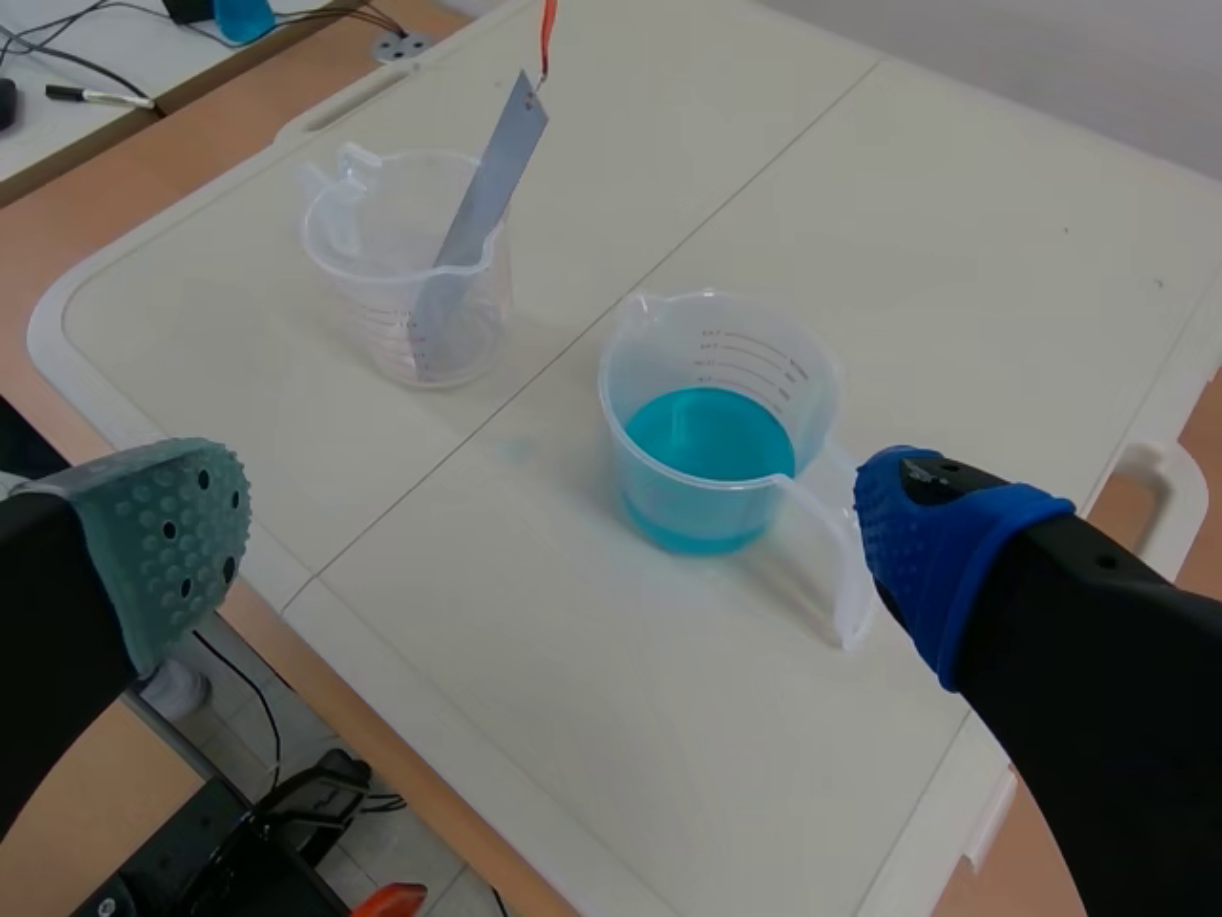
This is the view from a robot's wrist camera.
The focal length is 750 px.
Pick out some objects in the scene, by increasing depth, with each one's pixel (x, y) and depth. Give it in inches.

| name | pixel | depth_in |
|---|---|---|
| clear plastic measuring cup | [705, 339] | 12.6 |
| clear plastic measuring cup | [379, 228] | 14.6 |

